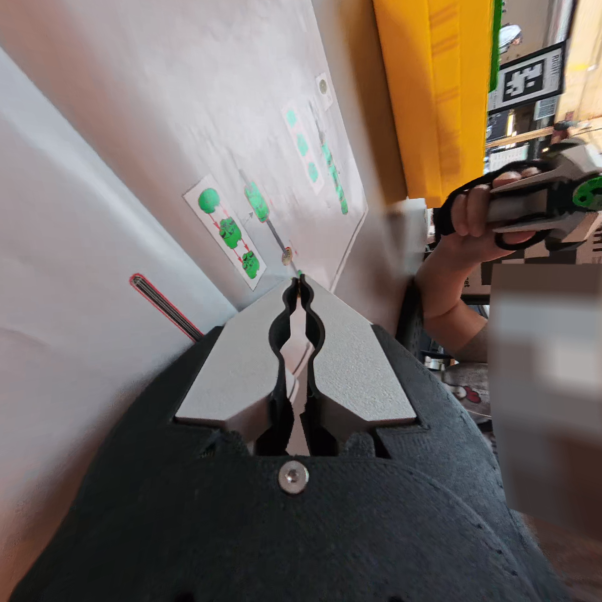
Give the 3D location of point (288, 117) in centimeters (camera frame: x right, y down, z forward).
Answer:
(-0.8, -11.0, 15.2)

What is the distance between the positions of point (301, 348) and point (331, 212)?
11.1 cm

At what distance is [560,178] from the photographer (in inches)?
7.21

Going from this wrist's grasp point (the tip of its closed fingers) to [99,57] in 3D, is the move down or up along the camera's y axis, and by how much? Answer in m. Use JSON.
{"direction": "up", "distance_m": 0.055}

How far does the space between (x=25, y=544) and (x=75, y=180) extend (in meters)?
0.091

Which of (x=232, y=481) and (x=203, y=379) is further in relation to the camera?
(x=203, y=379)

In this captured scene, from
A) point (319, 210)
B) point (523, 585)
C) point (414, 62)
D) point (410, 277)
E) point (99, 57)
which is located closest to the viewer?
point (523, 585)

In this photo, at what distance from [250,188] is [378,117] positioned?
0.259m

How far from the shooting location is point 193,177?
9.8cm

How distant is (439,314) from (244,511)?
52.2cm

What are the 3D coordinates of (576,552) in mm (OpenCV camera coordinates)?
(316, 289, 290)

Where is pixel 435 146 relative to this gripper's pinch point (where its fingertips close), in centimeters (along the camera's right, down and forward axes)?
(18.4, -19.5, 19.1)

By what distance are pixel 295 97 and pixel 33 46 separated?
0.131 m

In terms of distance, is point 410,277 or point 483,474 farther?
point 410,277

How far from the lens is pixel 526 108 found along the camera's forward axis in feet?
15.129

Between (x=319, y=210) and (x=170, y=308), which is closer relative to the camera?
(x=170, y=308)

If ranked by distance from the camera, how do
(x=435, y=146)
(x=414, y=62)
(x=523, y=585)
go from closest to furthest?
1. (x=523, y=585)
2. (x=414, y=62)
3. (x=435, y=146)

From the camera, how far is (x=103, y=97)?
0.241 ft

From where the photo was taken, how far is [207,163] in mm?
104

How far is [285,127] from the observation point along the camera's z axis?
0.149m

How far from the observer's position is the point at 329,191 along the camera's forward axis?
0.198 metres

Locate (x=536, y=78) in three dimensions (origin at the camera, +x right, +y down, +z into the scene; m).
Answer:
(1.071, -1.011, 1.148)

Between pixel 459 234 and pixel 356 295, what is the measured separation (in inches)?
6.31

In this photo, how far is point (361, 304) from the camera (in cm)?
26.1

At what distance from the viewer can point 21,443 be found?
0.060m

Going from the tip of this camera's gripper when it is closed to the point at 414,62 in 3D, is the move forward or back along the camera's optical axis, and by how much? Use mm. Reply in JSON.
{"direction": "forward", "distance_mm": 133}

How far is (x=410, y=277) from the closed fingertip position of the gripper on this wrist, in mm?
375
